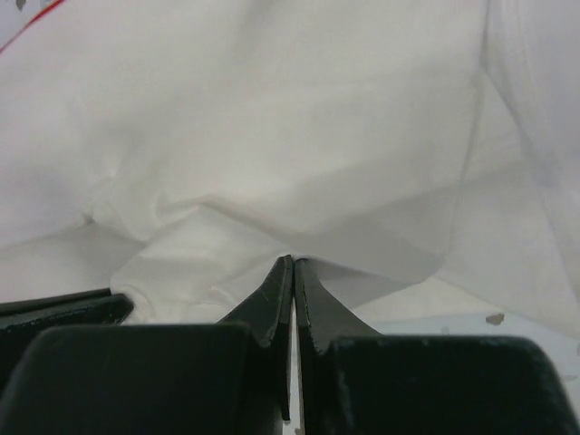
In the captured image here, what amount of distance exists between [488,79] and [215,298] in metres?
0.19

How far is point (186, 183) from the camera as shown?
0.23 meters

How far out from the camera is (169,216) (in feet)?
0.78

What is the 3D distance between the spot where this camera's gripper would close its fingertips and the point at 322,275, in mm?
74

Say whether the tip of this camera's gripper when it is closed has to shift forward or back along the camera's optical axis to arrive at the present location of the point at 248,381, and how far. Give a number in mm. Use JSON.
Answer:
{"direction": "back", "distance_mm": 108}

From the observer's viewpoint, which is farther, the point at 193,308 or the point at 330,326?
the point at 193,308

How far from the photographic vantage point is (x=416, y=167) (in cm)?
18.3

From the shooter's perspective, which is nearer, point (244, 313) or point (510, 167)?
point (244, 313)

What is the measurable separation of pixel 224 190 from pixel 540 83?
172 millimetres

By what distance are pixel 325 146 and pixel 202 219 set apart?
3.66 inches

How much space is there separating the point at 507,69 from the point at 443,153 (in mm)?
44

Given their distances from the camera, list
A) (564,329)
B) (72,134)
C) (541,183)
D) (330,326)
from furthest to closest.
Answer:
(72,134), (564,329), (541,183), (330,326)

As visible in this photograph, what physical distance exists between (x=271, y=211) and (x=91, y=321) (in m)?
0.12

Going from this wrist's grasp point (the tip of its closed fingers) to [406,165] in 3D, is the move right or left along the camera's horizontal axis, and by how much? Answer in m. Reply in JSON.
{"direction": "right", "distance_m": 0.058}

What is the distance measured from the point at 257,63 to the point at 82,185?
0.17m

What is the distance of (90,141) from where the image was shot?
0.803ft

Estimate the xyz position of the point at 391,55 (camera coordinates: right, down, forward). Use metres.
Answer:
(0.044, -0.078, 0.166)

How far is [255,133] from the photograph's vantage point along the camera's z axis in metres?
0.20

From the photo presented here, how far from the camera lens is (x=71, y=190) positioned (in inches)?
10.63

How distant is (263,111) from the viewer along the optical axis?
19.7 cm

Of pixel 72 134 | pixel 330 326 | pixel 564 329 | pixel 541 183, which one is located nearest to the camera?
pixel 330 326

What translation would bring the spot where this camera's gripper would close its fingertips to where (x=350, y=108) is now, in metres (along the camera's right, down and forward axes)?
(0.028, -0.076, 0.032)

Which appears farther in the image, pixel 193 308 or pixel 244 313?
pixel 193 308

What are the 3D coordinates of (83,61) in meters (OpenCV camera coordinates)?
(-0.134, -0.101, 0.220)

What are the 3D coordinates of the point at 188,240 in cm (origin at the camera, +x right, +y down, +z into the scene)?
(-7.0, 1.1, 22.7)

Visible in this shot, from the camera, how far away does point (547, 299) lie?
0.617 ft

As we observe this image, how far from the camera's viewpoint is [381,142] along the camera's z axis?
0.18 metres
